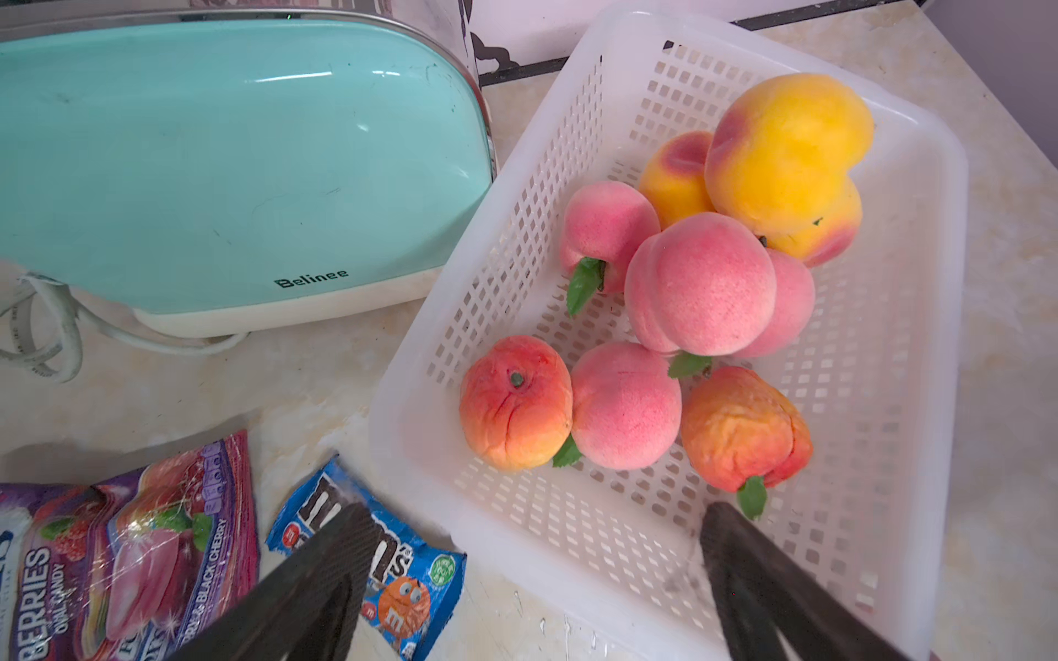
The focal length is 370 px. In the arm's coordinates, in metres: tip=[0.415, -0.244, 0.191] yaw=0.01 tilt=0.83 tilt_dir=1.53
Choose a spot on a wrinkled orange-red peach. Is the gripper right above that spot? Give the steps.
Wrinkled orange-red peach: at (516, 391)
Going straight down, the gripper lands at: (522, 498)
Gap right in the picture ≈ -0.003 m
Gap up in the picture ≈ 0.050 m
Picture right, in the arm's axes = (cos(yaw), sin(yaw)) = (cos(0.01), sin(0.01)) = (1.000, 0.010)
Picture up, in the arm's axes = (-sin(yaw), cos(yaw)) = (-0.010, 1.000)
Move = gap right × picture right + gap up × picture up = -0.003 × (1.000, 0.010) + 0.050 × (-0.010, 1.000) = (-0.004, 0.050) m
New position = tip + move = (0.415, -0.244) + (-0.004, 0.050) = (0.411, -0.194) m
Distance to move = √((-0.004)² + 0.050²) = 0.050 m
Lined up (within 0.02 m)? 0.050 ≥ 0.02, so no
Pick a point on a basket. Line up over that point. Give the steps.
Basket: at (589, 533)
Going straight down, the gripper lands at: (522, 498)
Gap right in the picture ≈ 0.038 m
Gap up in the picture ≈ -0.017 m
Picture right, in the arm's axes = (cos(yaw), sin(yaw)) = (cos(0.01), sin(0.01)) = (1.000, 0.010)
Picture up, in the arm's axes = (-sin(yaw), cos(yaw)) = (-0.010, 1.000)
Move = gap right × picture right + gap up × picture up = 0.038 × (1.000, 0.010) + (-0.017) × (-0.010, 1.000) = (0.038, -0.017) m
New position = tip + move = (0.415, -0.244) + (0.038, -0.017) = (0.453, -0.261) m
Distance to move = √(0.038² + (-0.017)²) = 0.042 m
Lined up to begin with (within 0.02 m)? 0.042 ≥ 0.02, so no
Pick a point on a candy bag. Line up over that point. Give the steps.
Candy bag: at (130, 556)
Going straight down, the gripper lands at: (522, 498)
Gap right in the picture ≈ -0.221 m
Gap up in the picture ≈ -0.030 m
Picture right, in the arm's axes = (cos(yaw), sin(yaw)) = (cos(0.01), sin(0.01)) = (1.000, 0.010)
Picture up, in the arm's axes = (-sin(yaw), cos(yaw)) = (-0.010, 1.000)
Move = gap right × picture right + gap up × picture up = -0.221 × (1.000, 0.010) + (-0.030) × (-0.010, 1.000) = (-0.221, -0.032) m
New position = tip + move = (0.415, -0.244) + (-0.221, -0.032) = (0.194, -0.276) m
Distance to move = √((-0.221)² + (-0.032)²) = 0.223 m
Lined up to begin with (within 0.02 m)? 0.223 ≥ 0.02, so no
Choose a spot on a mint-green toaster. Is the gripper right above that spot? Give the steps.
Mint-green toaster: at (248, 168)
Going straight down, the gripper lands at: (522, 498)
Gap right in the picture ≈ -0.117 m
Gap up in the picture ≈ 0.123 m
Picture right, in the arm's axes = (cos(yaw), sin(yaw)) = (cos(0.01), sin(0.01)) = (1.000, 0.010)
Picture up, in the arm's axes = (-sin(yaw), cos(yaw)) = (-0.010, 1.000)
Move = gap right × picture right + gap up × picture up = -0.117 × (1.000, 0.010) + 0.123 × (-0.010, 1.000) = (-0.118, 0.122) m
New position = tip + move = (0.415, -0.244) + (-0.118, 0.122) = (0.297, -0.122) m
Distance to move = √((-0.118)² + 0.122²) = 0.170 m
Lined up (within 0.02 m)? 0.170 ≥ 0.02, so no
